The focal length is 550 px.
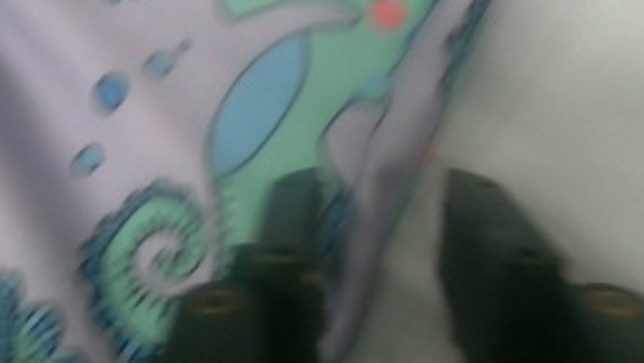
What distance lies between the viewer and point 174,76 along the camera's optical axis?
0.433 feet

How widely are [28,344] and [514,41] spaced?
0.432 ft

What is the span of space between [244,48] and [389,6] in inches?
1.37

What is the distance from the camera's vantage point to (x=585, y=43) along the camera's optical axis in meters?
0.121

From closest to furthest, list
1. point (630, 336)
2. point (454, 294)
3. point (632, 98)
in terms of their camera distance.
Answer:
point (630, 336), point (454, 294), point (632, 98)

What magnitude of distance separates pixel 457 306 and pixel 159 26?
0.096 m

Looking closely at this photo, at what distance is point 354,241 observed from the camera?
11.6 centimetres

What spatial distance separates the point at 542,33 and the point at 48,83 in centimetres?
11.9

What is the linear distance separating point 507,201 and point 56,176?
0.335 feet

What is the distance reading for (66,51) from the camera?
0.447 ft

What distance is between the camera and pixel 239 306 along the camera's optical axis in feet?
0.230

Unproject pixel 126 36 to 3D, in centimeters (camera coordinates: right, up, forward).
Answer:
(-4.8, 3.6, 13.4)

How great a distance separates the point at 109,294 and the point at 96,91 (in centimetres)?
4.9

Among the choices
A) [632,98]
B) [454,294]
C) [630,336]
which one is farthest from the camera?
[632,98]

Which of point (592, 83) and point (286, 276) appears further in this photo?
point (592, 83)

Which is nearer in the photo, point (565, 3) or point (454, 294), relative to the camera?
point (454, 294)

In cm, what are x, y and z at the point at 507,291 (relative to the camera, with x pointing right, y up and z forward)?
(2.5, -1.5, 7.3)

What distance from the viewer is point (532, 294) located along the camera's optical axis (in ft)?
0.238

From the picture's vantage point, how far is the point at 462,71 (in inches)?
4.44

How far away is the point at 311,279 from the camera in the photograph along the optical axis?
0.076 metres

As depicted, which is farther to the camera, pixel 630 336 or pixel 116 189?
pixel 116 189

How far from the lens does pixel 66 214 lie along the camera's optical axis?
5.00 inches

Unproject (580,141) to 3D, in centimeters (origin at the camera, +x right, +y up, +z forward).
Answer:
(5.7, 0.9, 11.9)
